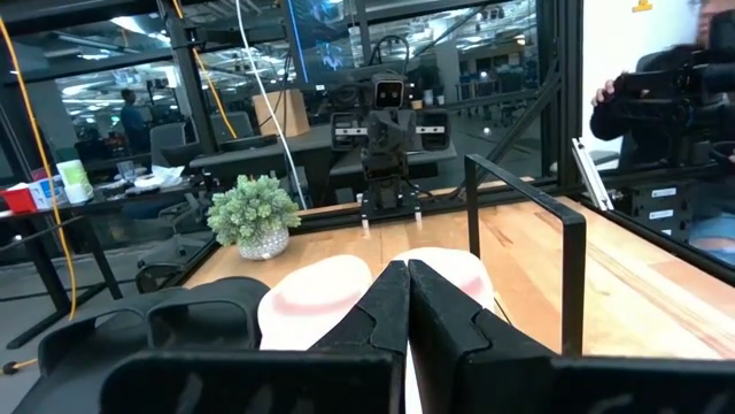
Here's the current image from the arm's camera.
Q1. distance between the spot at (578, 239) and the spot located at (312, 294) (centimetres)? Round it. Digits only.
A1. 22

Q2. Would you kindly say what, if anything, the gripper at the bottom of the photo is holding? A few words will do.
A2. Nothing visible; its jaws look closed.

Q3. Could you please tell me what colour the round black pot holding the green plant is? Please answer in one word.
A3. White, as the pot isn't black.

Q4. How far off is the spot located at (312, 294) from whoever took this picture (centimetres)? Round it. Digits only.
A4. 33

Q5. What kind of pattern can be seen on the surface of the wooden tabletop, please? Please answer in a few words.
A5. Wood grain in light and darker strips.

